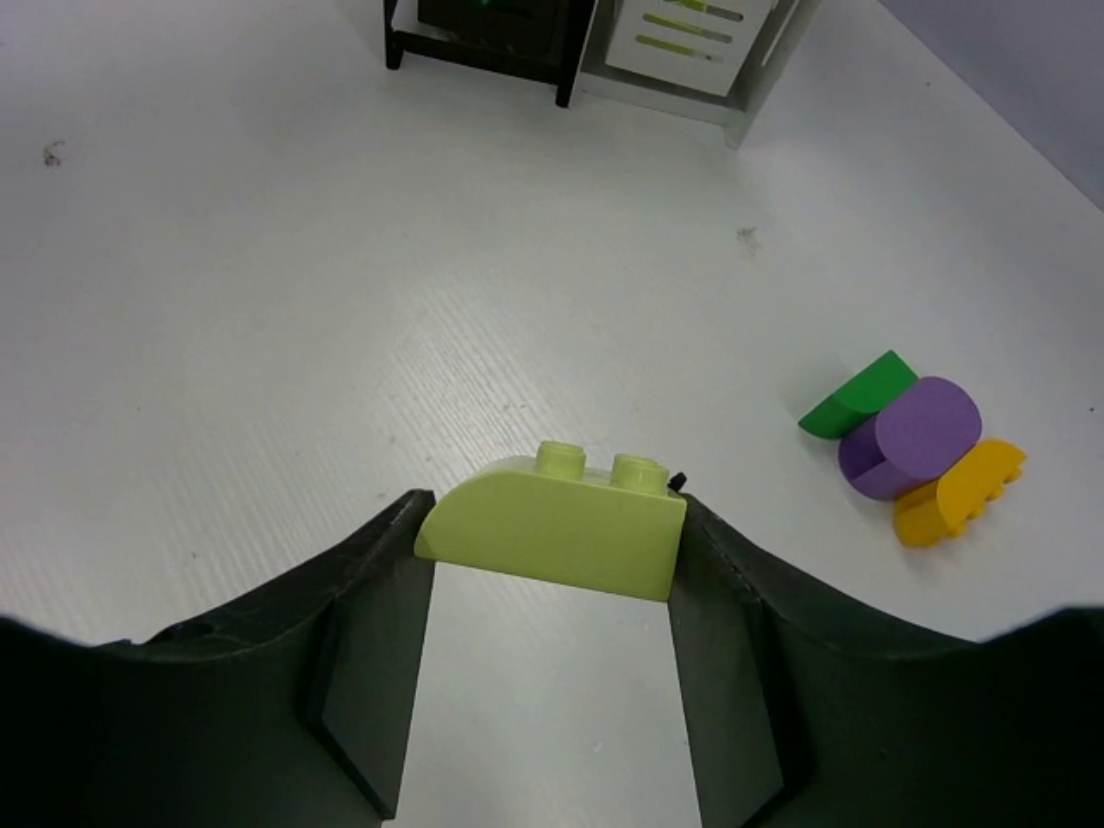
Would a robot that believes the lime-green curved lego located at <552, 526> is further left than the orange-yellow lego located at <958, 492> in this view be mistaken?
no

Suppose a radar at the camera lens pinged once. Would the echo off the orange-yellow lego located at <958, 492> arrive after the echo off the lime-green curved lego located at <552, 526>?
yes

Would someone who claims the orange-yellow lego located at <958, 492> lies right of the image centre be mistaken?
no

